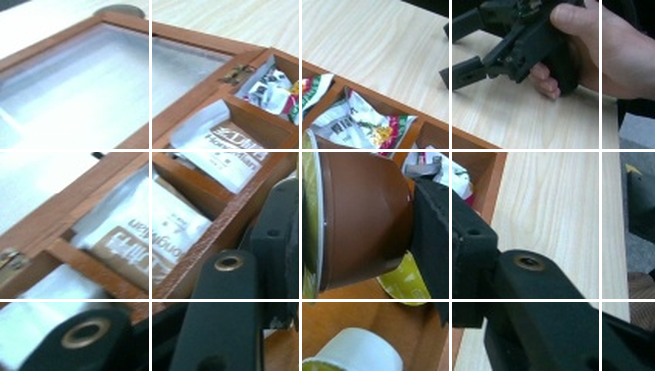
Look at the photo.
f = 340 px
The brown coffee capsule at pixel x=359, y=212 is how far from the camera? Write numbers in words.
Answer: Four inches
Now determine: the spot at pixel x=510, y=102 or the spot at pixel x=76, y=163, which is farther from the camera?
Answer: The spot at pixel x=510, y=102
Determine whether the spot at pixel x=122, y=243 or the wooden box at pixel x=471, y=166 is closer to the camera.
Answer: The spot at pixel x=122, y=243
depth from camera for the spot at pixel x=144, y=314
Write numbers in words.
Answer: Six inches
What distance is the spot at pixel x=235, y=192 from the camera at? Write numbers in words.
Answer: Eight inches
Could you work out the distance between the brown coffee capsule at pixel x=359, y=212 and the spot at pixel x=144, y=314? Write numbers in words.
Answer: Four inches
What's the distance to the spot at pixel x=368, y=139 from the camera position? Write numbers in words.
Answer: Nine inches
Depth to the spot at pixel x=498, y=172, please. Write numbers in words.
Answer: Eight inches
